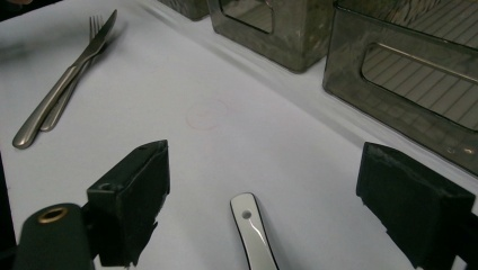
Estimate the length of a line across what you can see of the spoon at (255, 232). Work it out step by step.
Actual size ≈ 1.4 cm
Opposite edges: (242, 237), (264, 230)
Size in the image = √((264 − 242)² + (237 − 230)²) = 23 px
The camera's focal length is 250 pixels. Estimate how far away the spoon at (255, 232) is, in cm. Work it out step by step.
Distance = focal length × actual size ÷ size in the image = 250 × 1.4 ÷ 23 = 15.2 cm
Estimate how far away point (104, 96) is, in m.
0.27
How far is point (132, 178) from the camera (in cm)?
6.7
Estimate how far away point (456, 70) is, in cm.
13.3
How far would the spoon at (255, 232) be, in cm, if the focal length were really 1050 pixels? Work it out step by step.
Distance = focal length × actual size ÷ size in the image = 1050 × 1.4 ÷ 23 = 63.9 cm
